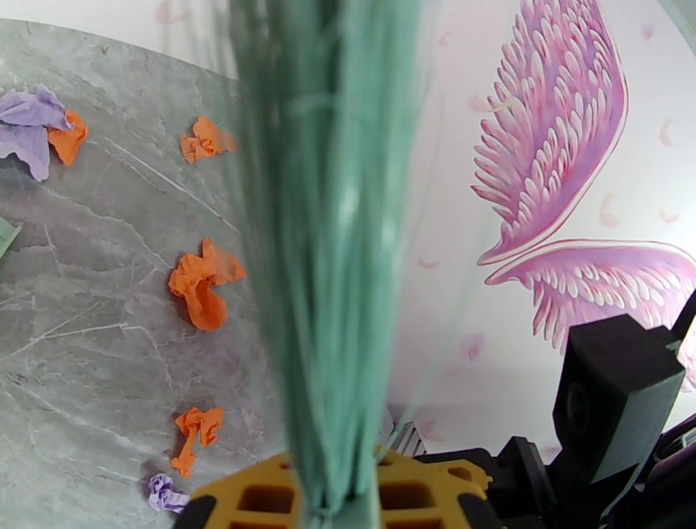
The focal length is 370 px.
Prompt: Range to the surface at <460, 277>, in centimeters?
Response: 60.4 cm

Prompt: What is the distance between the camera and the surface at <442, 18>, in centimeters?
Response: 54.3 cm

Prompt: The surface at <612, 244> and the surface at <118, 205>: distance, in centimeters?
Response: 71.3 cm

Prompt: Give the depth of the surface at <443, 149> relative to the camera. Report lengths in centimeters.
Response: 58.8 cm

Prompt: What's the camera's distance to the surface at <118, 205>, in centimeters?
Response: 31.0 cm

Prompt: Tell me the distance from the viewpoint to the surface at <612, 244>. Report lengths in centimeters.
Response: 48.8 cm

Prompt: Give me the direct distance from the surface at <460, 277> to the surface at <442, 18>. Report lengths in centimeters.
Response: 49.3 cm

